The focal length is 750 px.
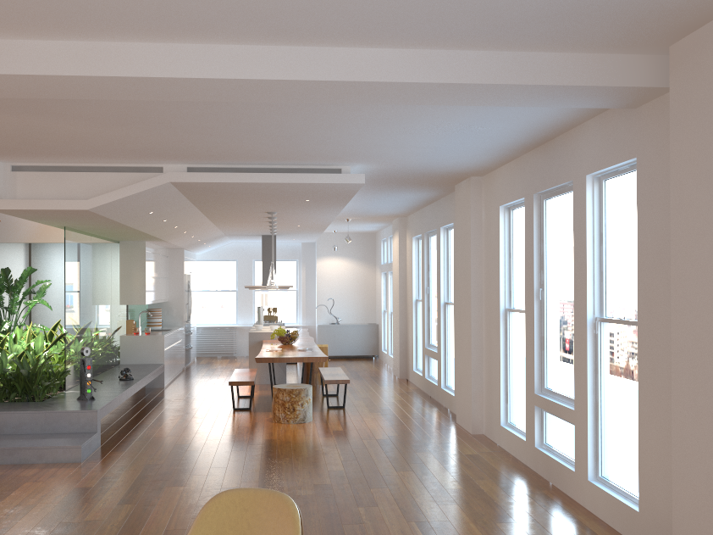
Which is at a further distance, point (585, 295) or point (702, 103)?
point (585, 295)

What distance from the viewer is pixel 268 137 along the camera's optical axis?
5778 millimetres

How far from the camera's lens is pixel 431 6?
10.9ft

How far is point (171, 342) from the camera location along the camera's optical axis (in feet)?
40.4

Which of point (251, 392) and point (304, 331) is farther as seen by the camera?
point (304, 331)

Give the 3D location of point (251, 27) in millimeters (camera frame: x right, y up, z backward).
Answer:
(-497, 1139, -3584)

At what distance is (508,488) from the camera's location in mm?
5774

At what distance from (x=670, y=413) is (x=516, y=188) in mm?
3090

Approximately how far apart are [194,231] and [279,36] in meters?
8.18

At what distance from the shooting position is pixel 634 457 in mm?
4720

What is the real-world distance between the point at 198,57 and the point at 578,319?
126 inches

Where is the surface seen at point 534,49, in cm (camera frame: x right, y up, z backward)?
(93, 114, -396)

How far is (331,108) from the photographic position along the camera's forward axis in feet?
15.8

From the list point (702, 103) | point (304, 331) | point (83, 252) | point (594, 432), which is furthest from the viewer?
point (304, 331)

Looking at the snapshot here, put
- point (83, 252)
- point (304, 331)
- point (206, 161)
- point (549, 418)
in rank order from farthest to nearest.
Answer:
point (304, 331), point (83, 252), point (206, 161), point (549, 418)

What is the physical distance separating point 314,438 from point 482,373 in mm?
1880

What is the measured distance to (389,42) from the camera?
383 cm

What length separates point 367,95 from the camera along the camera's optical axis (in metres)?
4.19

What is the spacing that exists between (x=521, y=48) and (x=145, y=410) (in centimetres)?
714

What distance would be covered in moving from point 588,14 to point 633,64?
2.43ft

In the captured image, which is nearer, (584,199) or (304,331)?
(584,199)

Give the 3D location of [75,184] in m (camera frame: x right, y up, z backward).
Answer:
(-2.59, 0.77, -6.91)

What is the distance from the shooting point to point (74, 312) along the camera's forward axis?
8.99 m
